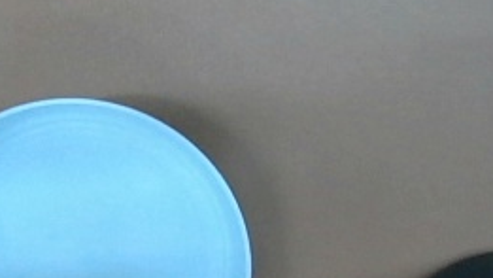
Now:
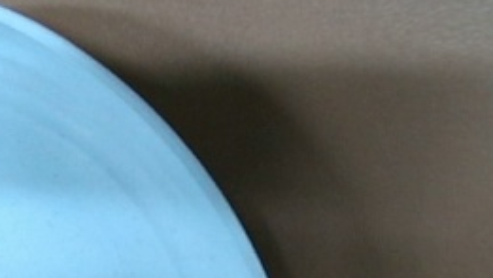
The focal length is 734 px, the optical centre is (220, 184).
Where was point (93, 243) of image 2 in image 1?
[147, 191]
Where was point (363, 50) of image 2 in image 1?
[245, 94]
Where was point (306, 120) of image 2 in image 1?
[228, 124]
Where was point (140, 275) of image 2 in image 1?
[170, 200]
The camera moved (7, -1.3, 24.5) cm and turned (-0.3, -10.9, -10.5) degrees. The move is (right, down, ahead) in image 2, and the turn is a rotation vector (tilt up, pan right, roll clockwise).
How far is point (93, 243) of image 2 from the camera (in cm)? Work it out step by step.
Match in image 1: (147, 191)
Lens distortion: small
With the camera's turn undone = (147, 191) rotated by (0.3, 10.9, 10.5) degrees = (287, 187)
Parallax in x = 287 - 93 = 194 px
Pixels from centre = 287 - 220 = 67 px
Depth = (focal length * move right - pixels from centre * move ahead) / parallax = (734 * 7 - 67 * 24.5) / 194 = (5138 - 1641.5) / 194 = 3496.5 / 194 = 18.0 cm
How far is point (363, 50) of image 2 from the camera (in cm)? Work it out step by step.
Match in image 1: (245, 94)
Lens distortion: small
With the camera's turn undone = (245, 94) rotated by (0.3, 10.9, 10.5) degrees = (404, 107)
Parallax in y = 107 - 50 = 57 px
Pixels from centre = 107 - 184 = -77 px
Depth = (focal length * move down - pixels from centre * move ahead) / parallax = (734 * (-1.3) - (-77) * 24.5) / 57 = (-954.2 - (-1886.5)) / 57 = 932.3 / 57 = 16.4 cm
